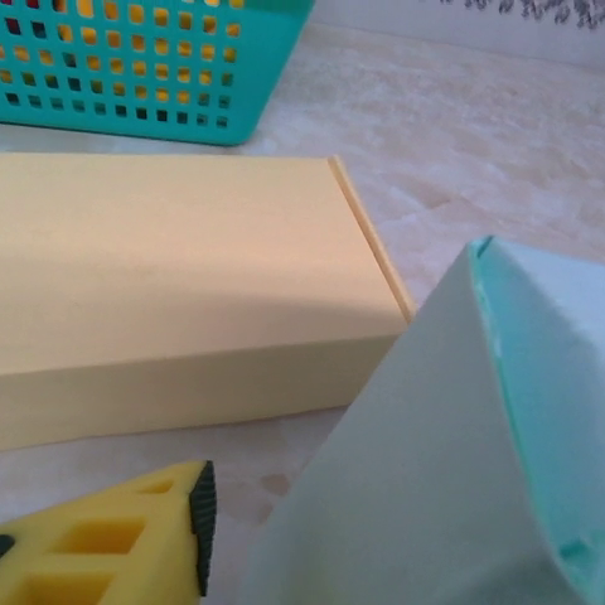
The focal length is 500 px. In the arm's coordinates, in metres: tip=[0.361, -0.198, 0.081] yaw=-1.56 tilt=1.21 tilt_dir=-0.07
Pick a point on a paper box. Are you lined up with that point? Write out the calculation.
Paper box: pixel (109, 295)
Going straight down, the gripper lands at: (232, 581)
Error right in the picture: about -0.049 m
Error up in the picture: about 0.066 m
Picture right, in the arm's axes = (cos(yaw), sin(yaw)) = (cos(-1.56), sin(-1.56)) = (0.011, -1.000)
Picture up, in the arm's axes = (-sin(yaw), cos(yaw)) = (1.000, 0.011)
Move = error right * picture right + error up * picture up = -0.049 * (0.011, -1.000) + 0.066 * (1.000, 0.011) = (0.065, 0.050) m
Goal = tip + move = (0.361, -0.198) + (0.065, 0.050) = (0.426, -0.148) m
Distance to move = sqrt(0.065^2 + 0.050^2) = 0.082 m
Lined up (within 0.02 m)? 0.082 >= 0.02, so no
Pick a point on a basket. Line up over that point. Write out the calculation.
Basket: pixel (179, 69)
Going straight down, the gripper lands at: (232, 581)
Error right in the picture: about -0.050 m
Error up in the picture: about 0.212 m
Picture right, in the arm's axes = (cos(yaw), sin(yaw)) = (cos(-1.56), sin(-1.56)) = (0.011, -1.000)
Picture up, in the arm's axes = (-sin(yaw), cos(yaw)) = (1.000, 0.011)
Move = error right * picture right + error up * picture up = -0.050 * (0.011, -1.000) + 0.212 * (1.000, 0.011) = (0.211, 0.052) m
Goal = tip + move = (0.361, -0.198) + (0.211, 0.052) = (0.572, -0.146) m
Distance to move = sqrt(0.211^2 + 0.052^2) = 0.217 m
Already lined up (within 0.02 m)? 0.217 >= 0.02, so no
